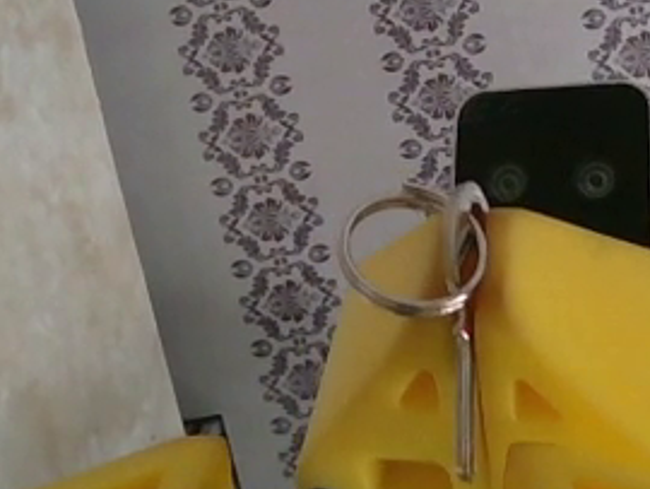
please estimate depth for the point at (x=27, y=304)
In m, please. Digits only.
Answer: 0.455
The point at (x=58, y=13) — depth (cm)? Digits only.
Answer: 53.9
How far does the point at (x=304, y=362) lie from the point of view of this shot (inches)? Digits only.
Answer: 26.9
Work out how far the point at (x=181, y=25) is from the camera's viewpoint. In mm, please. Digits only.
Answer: 629
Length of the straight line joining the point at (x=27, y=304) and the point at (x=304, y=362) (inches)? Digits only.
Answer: 10.5
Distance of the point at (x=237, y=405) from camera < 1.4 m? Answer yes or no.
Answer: Yes
